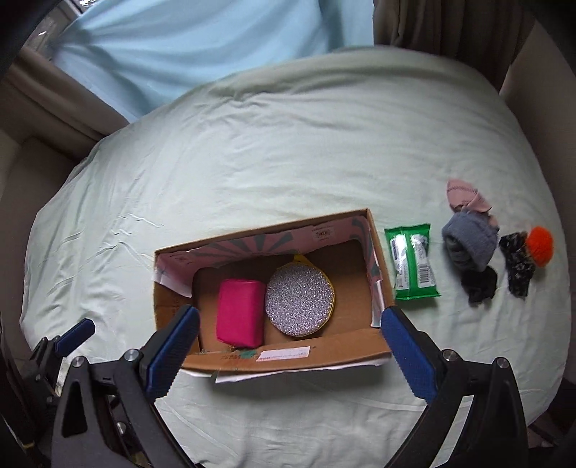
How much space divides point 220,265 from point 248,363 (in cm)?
16.6

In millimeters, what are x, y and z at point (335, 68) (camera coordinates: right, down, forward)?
(117, -406, 396)

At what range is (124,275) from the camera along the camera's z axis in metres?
0.42

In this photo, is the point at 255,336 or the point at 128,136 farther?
the point at 128,136

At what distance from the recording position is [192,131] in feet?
1.58

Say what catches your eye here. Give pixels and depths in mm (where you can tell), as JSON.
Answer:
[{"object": "pink sock", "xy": [466, 196], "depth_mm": 261}, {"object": "open cardboard box", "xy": [288, 356], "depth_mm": 235}, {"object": "grey rolled sock", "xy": [470, 245], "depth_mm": 212}, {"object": "pink pouch", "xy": [240, 312], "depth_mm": 293}, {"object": "dark scrunchie", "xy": [517, 262]}, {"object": "orange pom-pom", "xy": [539, 246]}]

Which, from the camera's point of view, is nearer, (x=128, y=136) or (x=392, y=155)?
(x=392, y=155)

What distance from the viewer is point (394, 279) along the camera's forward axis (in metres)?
0.28

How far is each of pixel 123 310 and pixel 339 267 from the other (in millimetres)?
472

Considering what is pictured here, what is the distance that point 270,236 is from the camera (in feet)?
0.89

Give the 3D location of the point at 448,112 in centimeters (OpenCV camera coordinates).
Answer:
(35.3, -28.1, 32.4)

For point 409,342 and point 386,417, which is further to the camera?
point 386,417

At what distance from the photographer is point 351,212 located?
0.797 ft

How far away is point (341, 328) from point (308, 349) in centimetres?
6.3

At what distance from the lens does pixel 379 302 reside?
230mm

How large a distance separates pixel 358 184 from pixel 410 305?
0.664ft

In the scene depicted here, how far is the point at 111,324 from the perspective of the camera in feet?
1.29

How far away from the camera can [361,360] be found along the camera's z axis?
0.19m
